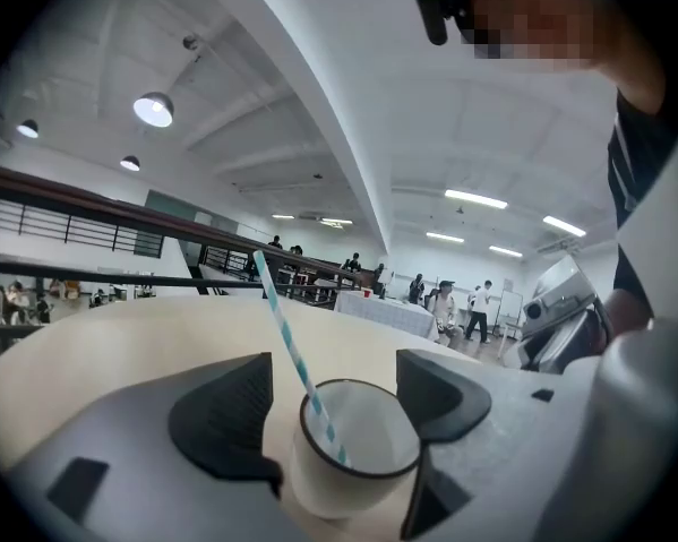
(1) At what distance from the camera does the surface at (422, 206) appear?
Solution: approx. 4.75 m
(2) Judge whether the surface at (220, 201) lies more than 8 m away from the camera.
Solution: no
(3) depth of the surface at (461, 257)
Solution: approx. 5.82 m
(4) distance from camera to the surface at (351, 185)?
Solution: approx. 2.23 m
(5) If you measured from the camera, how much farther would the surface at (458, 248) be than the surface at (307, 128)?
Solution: approx. 2.95 m
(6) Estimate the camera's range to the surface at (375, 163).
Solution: approx. 2.52 m
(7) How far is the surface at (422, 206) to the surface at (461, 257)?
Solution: approx. 2.82 m
